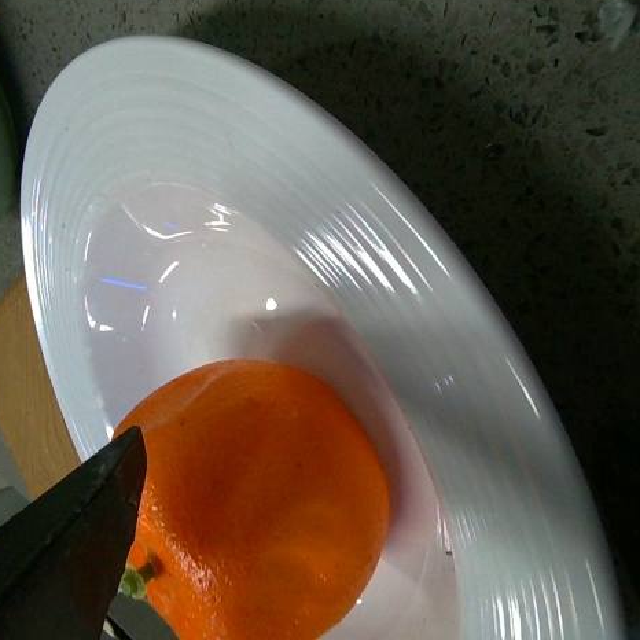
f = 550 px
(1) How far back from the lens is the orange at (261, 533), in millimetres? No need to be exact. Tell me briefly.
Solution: Approximately 110 millimeters.
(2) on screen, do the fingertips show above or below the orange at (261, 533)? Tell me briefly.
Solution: In the frame, the fingertips are above the orange at (261, 533).
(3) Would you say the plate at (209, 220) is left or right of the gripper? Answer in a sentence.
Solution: It's left for the plate at (209, 220).
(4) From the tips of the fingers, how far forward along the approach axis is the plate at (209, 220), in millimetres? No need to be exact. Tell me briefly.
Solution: Roughly 62 millimeters ahead of the tips.
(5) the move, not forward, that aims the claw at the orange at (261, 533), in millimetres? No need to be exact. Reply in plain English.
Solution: 18 millimeters to the left and 23 millimeters down to line up with the orange at (261, 533).
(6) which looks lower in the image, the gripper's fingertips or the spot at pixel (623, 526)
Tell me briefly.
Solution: The spot at pixel (623, 526) is lower in the image.
